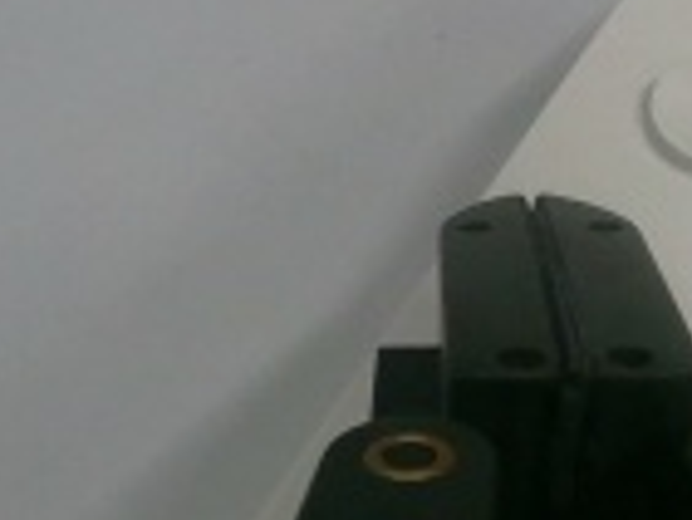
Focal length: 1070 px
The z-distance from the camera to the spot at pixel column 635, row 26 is 13.1 centimeters.
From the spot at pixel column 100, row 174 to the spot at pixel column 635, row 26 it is 7.8 centimeters.
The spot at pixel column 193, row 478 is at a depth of 13.9 centimeters.
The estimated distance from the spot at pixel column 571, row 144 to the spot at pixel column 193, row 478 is 6.4 centimeters.
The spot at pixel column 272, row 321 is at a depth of 14.8 centimeters.
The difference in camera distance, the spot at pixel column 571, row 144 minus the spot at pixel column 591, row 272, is 3.0 centimeters.
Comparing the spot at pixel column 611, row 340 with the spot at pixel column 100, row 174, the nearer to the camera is the spot at pixel column 611, row 340.
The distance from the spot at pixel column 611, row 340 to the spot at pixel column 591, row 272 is 1.2 centimeters.
